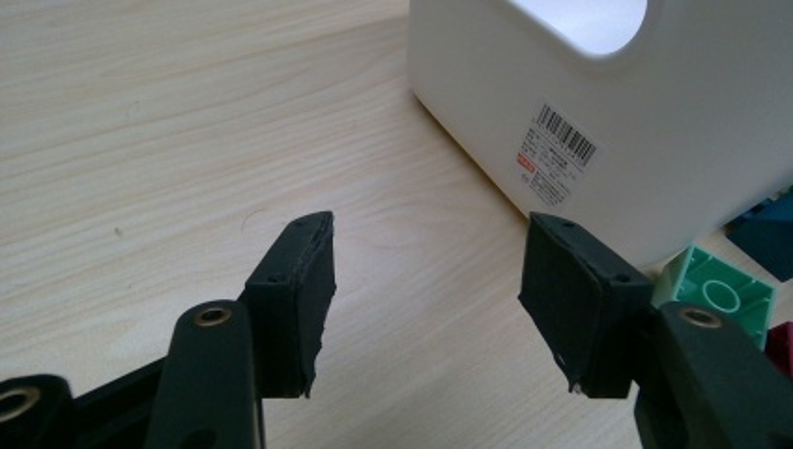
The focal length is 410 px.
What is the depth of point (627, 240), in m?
0.15
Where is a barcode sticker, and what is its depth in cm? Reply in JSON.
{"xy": [558, 154], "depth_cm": 14.5}
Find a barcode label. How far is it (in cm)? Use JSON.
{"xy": [552, 120], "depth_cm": 14.0}
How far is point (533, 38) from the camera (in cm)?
13.3
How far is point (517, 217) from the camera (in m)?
0.19
